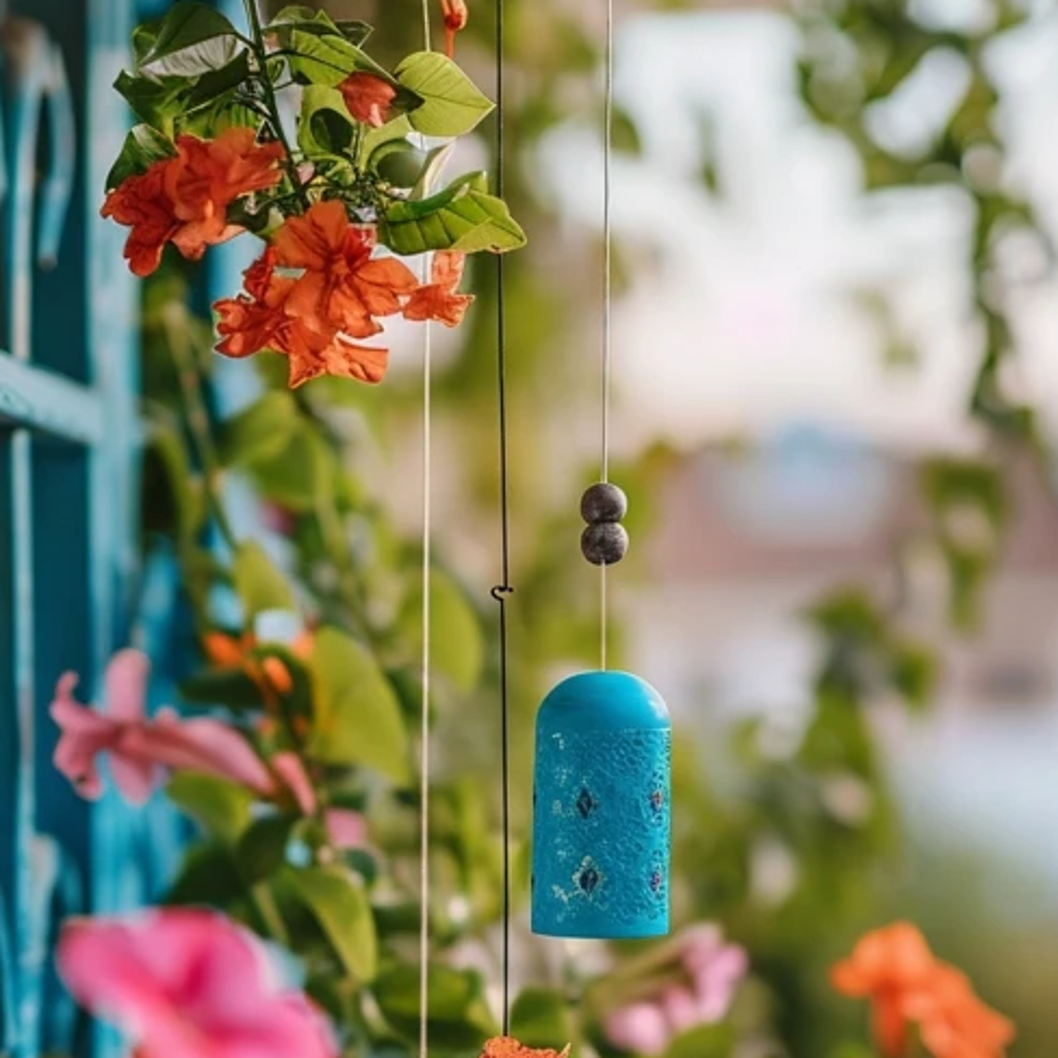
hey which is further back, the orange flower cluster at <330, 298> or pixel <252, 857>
Pixel <252, 857>.
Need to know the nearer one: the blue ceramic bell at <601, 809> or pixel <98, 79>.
The blue ceramic bell at <601, 809>.
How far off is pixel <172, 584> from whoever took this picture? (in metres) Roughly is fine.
1.19 m.
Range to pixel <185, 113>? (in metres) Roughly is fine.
0.84 m.
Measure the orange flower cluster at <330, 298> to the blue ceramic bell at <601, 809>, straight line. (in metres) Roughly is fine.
0.19 m.
